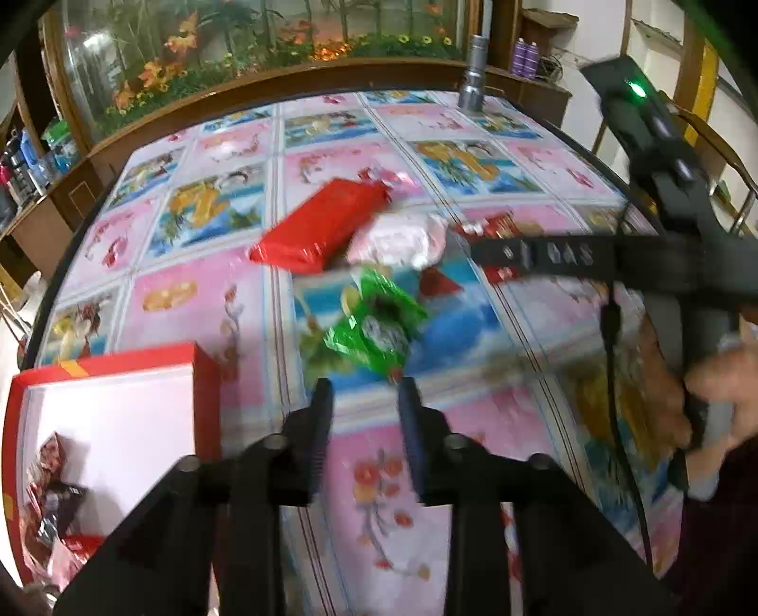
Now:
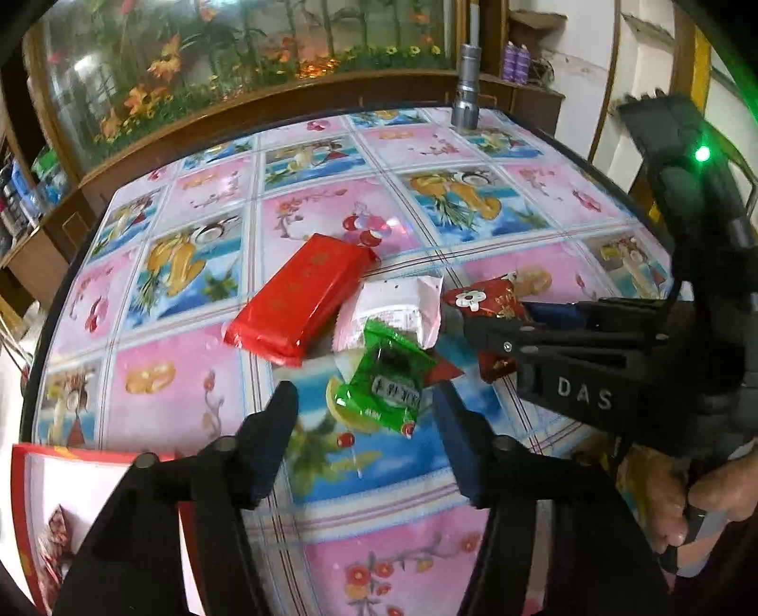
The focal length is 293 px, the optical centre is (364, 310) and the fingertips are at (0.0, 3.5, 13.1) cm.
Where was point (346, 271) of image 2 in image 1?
[362, 204]
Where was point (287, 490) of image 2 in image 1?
[300, 385]
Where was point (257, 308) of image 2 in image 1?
[281, 230]
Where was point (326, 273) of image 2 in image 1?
[345, 204]
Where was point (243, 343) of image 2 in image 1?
[266, 258]
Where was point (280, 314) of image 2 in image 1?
[303, 233]
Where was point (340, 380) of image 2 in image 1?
[354, 287]
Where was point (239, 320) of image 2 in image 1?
[263, 241]
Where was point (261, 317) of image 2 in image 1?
[285, 236]
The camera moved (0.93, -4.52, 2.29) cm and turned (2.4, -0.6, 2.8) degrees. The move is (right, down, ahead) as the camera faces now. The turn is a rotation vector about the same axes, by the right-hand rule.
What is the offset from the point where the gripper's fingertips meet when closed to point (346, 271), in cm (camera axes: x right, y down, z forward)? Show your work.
Same point in image 1: (362, 204)
Lens distortion: too large to triangulate
Depth ≈ 19.0 cm
Right of the camera = (x - centre x) · depth / focal length = (346 - 364) · 19.0 / 293 = -1.2 cm
Down from the camera = (y - centre y) · depth / focal length = (271 - 310) · 19.0 / 293 = -2.5 cm
From the fingertips = (right, down, depth) - fingertips = (-1.2, -2.5, 19.0) - (0.0, 3.5, 13.1) = (-1.2, -6.0, 5.9) cm
Between the fingers? no
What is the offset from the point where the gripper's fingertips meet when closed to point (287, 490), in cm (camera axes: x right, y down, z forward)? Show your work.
Same point in image 1: (300, 385)
Lens distortion: too large to triangulate
Depth ≈ 12.7 cm
Right of the camera ≈ -4.0 cm
Down from the camera ≈ 9.3 cm
From the fingertips = (right, down, depth) - fingertips = (-4.0, 9.3, 12.7) - (0.0, 3.5, 13.1) = (-4.0, 5.8, -0.4) cm
Between the fingers? no
